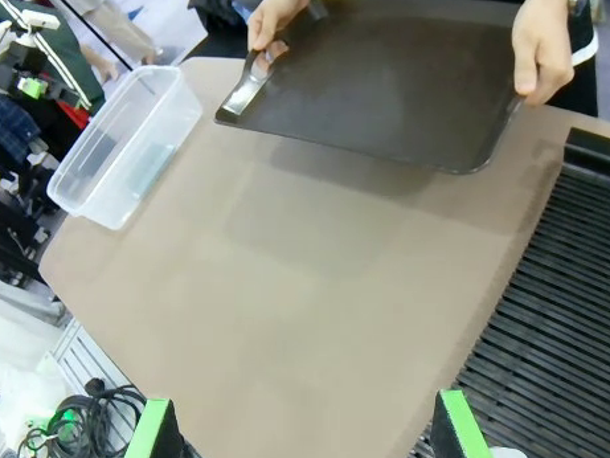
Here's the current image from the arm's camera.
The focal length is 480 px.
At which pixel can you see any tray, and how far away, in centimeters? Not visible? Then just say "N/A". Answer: (391, 69), 55.6 centimeters
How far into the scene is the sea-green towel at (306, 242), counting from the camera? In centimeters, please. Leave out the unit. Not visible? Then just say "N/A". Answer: N/A
